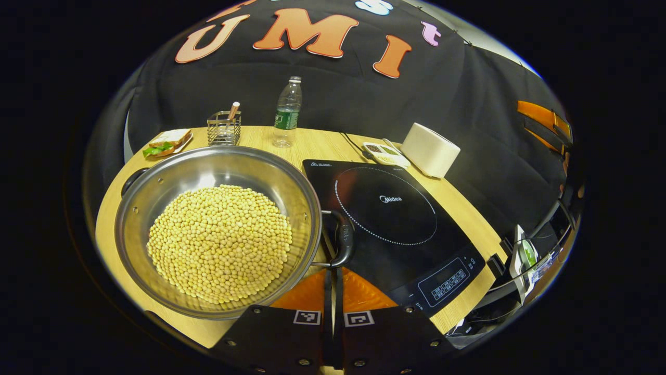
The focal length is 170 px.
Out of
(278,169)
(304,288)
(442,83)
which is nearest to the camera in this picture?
(304,288)

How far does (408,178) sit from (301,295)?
0.361 m

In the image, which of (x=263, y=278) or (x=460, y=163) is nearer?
(x=263, y=278)

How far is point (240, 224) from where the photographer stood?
19.1 cm

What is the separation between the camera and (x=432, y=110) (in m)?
0.732

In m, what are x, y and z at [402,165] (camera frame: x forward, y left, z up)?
(0.493, -0.227, 0.089)

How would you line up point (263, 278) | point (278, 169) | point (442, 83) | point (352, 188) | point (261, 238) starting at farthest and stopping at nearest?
point (442, 83)
point (352, 188)
point (278, 169)
point (261, 238)
point (263, 278)

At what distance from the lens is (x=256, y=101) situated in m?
0.540

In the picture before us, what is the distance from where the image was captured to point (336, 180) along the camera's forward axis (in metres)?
0.282

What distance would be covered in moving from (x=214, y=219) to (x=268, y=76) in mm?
627

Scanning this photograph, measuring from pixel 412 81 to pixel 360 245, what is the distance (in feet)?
2.917

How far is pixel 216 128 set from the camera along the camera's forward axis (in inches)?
12.32

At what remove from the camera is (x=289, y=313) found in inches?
2.57

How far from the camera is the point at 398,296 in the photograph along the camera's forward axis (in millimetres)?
137

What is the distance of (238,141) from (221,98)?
32.6 centimetres

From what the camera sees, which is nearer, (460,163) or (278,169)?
(278,169)

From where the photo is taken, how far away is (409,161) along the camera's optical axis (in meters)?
0.589

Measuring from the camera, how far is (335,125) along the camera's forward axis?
28.31 inches

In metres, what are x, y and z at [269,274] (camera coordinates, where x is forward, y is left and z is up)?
(0.148, 0.066, -0.102)

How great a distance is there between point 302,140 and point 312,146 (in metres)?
0.057

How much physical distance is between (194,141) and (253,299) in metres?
0.519

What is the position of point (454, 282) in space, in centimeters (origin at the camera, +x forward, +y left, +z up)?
(15.4, -17.8, -15.1)

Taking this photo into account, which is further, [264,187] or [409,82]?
[409,82]
